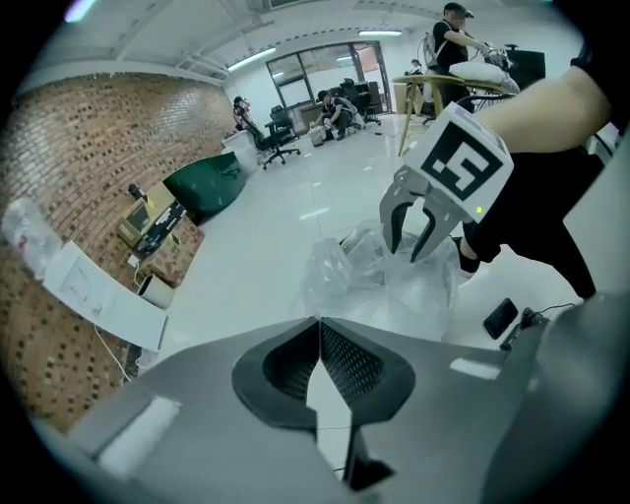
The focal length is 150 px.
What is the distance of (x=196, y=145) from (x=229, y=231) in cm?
201.5

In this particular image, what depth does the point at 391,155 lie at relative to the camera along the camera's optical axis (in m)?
1.316

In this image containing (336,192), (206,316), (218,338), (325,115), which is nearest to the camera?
(218,338)

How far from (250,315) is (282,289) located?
19.1 centimetres

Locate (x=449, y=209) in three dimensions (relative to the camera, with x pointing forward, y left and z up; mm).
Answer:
(134, -151, 44)

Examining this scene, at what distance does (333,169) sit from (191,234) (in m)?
1.523

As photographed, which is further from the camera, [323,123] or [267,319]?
[323,123]

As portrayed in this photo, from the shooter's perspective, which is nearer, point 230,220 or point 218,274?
point 218,274

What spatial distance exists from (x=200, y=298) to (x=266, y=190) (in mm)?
1249

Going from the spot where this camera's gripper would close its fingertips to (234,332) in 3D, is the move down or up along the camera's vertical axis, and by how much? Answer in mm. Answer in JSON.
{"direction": "down", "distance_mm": 335}

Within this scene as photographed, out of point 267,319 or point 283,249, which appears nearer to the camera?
point 267,319

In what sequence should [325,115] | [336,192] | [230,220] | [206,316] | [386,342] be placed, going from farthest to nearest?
[325,115]
[230,220]
[336,192]
[206,316]
[386,342]

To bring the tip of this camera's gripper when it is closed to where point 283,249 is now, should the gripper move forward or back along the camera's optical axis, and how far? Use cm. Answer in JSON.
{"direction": "forward", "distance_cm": 72.7}

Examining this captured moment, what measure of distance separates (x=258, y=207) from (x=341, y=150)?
1382mm

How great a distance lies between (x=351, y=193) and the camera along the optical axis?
1013 mm

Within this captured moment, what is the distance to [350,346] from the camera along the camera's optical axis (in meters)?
0.075

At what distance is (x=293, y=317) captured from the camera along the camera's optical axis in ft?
1.837

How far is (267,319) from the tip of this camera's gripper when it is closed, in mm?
581

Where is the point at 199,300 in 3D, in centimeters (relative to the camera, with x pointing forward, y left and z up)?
(76.4, 74.6, -33.5)

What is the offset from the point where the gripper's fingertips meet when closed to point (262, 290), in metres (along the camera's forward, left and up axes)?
(0.578, 0.279, -0.158)

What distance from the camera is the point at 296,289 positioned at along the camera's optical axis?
25.22 inches

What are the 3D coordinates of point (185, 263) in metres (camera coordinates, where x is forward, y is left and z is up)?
(1.029, 1.137, -0.134)

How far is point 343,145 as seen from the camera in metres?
1.978

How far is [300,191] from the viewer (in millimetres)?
1255

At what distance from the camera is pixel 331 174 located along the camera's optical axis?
1326 mm

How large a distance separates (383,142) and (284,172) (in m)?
1.392

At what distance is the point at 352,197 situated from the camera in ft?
3.199
